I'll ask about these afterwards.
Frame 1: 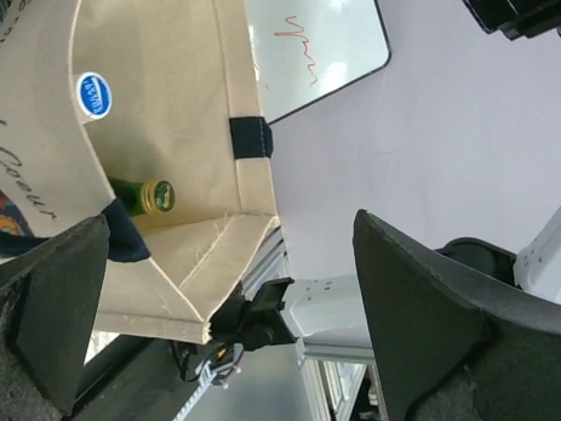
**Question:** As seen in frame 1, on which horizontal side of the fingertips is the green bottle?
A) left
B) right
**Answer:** A

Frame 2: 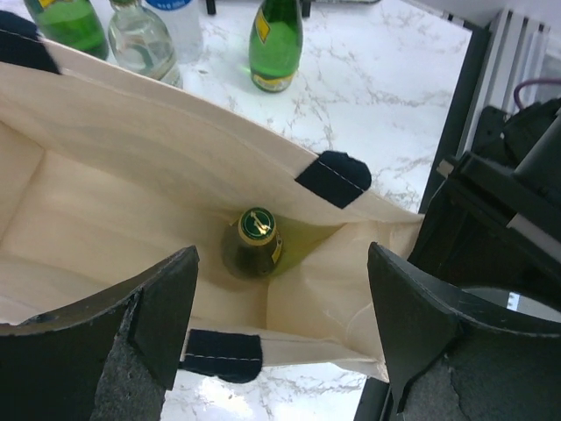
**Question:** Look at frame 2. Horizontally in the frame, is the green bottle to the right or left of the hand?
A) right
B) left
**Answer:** B

